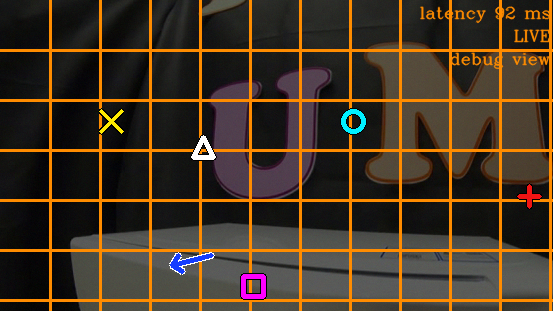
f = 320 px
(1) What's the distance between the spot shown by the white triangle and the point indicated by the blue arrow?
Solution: Around 579 millimeters
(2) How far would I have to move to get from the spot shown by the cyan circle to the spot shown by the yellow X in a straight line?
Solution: Around 682 millimeters
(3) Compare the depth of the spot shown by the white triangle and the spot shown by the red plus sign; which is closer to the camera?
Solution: The spot shown by the red plus sign
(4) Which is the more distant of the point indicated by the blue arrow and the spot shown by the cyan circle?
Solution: The spot shown by the cyan circle
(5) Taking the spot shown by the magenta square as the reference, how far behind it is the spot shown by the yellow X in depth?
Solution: Around 679 millimeters
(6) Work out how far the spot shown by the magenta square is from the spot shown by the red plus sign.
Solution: Around 482 millimeters
